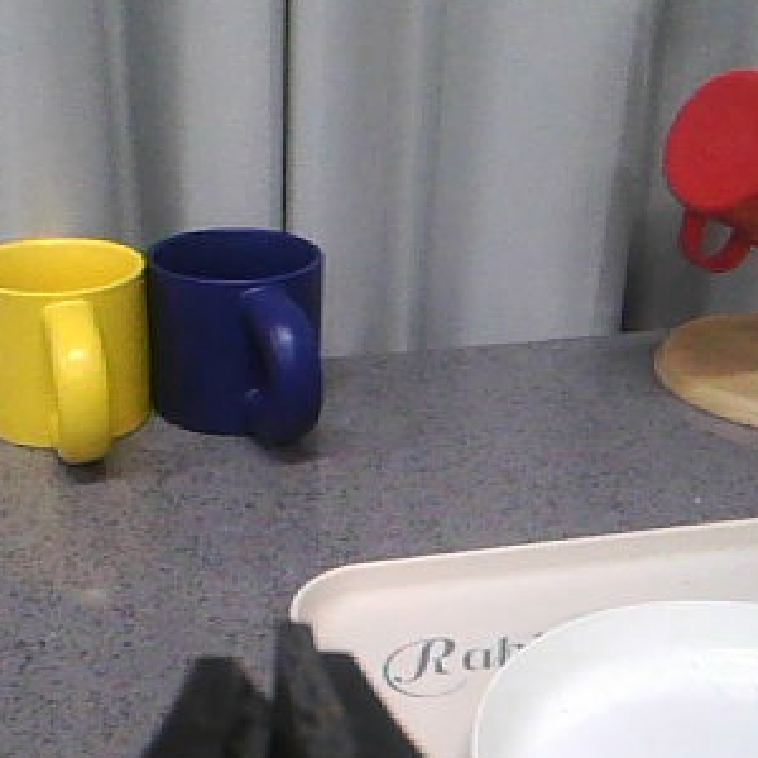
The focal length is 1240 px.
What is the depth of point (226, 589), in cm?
48.9
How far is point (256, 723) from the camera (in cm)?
10.7
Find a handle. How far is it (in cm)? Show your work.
Position in the image: (72, 322)
Opposite edges: (70, 303), (87, 461)
Span in the image = √((87 - 70)² + (461 - 303)²) = 159 px
Actual span ≈ 7.2 cm
Distance from the camera = focal length · actual span / span in the image = 1240 · 7.2 / 159 = 56.2 cm
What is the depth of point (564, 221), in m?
0.687
